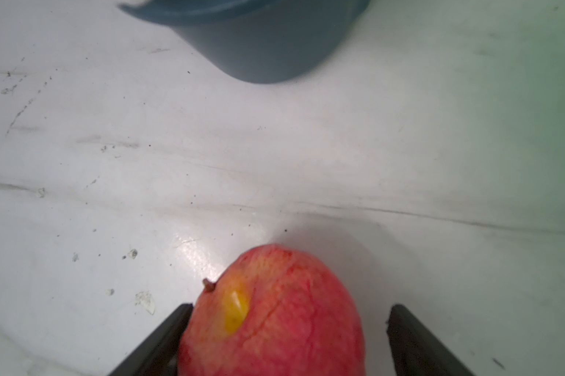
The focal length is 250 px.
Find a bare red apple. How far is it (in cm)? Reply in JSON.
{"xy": [274, 334], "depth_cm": 6.1}
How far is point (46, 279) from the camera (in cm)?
14.3
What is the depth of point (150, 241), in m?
0.131
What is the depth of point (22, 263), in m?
0.147
